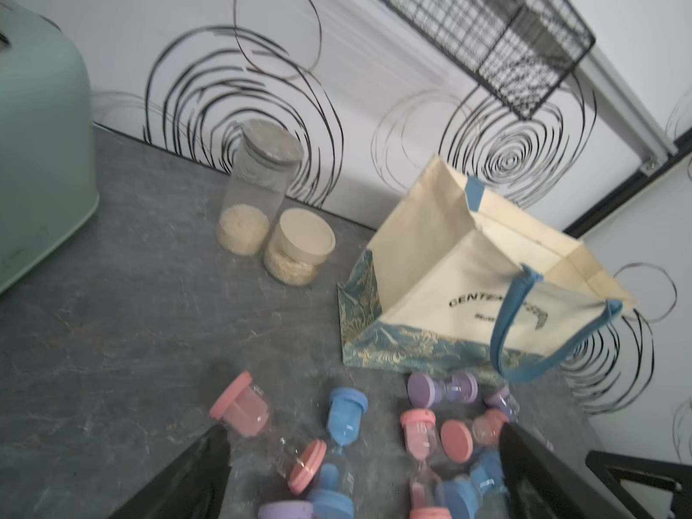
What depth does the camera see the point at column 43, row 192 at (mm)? Roughly 247 mm.
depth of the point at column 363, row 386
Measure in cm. Around 37.1 cm.
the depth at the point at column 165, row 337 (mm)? It's 297 mm away.
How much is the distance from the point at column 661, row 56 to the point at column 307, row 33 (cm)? ~59.6 cm
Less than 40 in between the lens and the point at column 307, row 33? yes
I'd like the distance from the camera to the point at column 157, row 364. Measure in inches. The point at column 157, row 364 sits about 11.0 in away.
